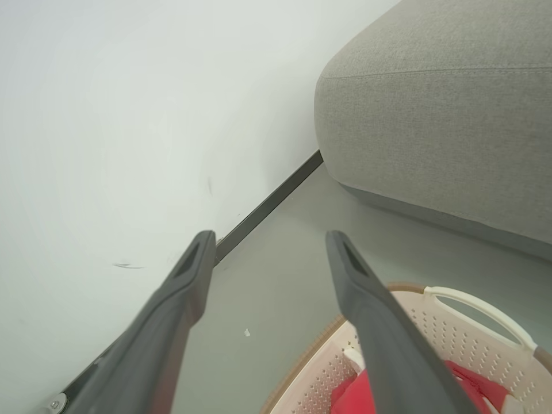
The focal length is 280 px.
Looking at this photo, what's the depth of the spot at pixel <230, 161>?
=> Approximately 69.2 cm.
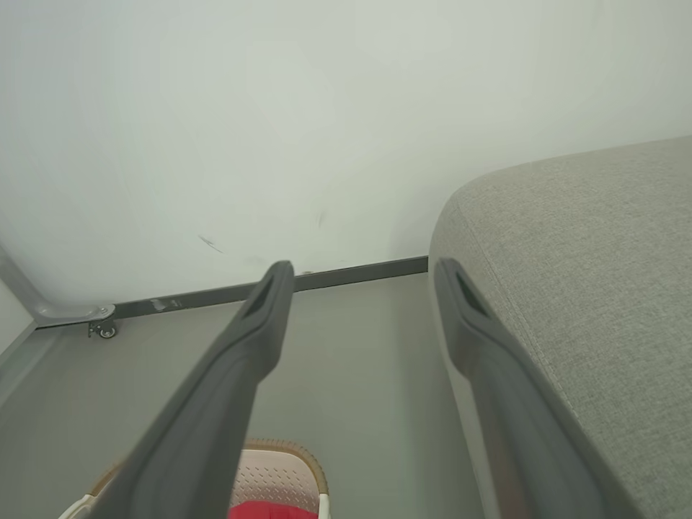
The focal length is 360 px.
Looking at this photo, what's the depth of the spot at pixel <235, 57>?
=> Approximately 56.9 cm.
